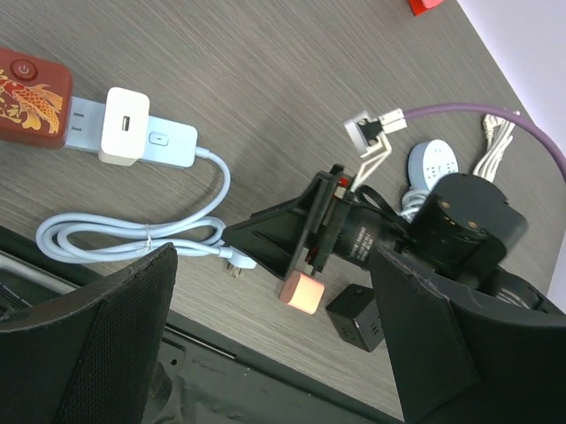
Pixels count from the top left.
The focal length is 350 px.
The gripper must shift which way to line up with the white plug at (x=126, y=114), left or right? left
Please identify which of the black adapter at (x=355, y=314) and the red cube adapter at (x=36, y=86) is closest to the gripper fingertips. the red cube adapter
Measure the gap from the fingertips to the light-blue power strip at (x=172, y=140). Use millimetres. 245 millimetres
How far forward must the end effector still travel before its fingertips draw even with the white plug at (x=126, y=114) in millimetres? 158 millimetres
